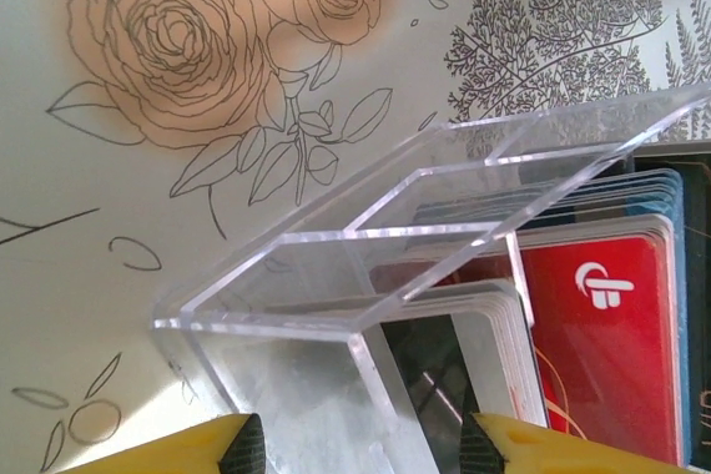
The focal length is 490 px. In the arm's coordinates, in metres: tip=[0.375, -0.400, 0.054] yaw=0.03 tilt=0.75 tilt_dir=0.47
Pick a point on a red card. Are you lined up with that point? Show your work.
Red card: pixel (605, 333)
Where the gripper would land if lowered vertically: (295, 395)
Error right in the image: about 0.041 m
Error up in the image: about 0.018 m
Image right, in the arm's axes = (cos(yaw), sin(yaw)) = (cos(0.03), sin(0.03)) = (1.000, 0.030)
Image up, in the arm's axes = (-sin(yaw), cos(yaw)) = (-0.030, 1.000)
Move = error right * image right + error up * image up = 0.041 * (1.000, 0.030) + 0.018 * (-0.030, 1.000) = (0.040, 0.019) m
Goal = tip + move = (0.375, -0.400) + (0.040, 0.019) = (0.415, -0.381) m
Length of the move = sqrt(0.040^2 + 0.019^2) = 0.044 m
Lined up (within 0.02 m)? 0.044 >= 0.02, so no
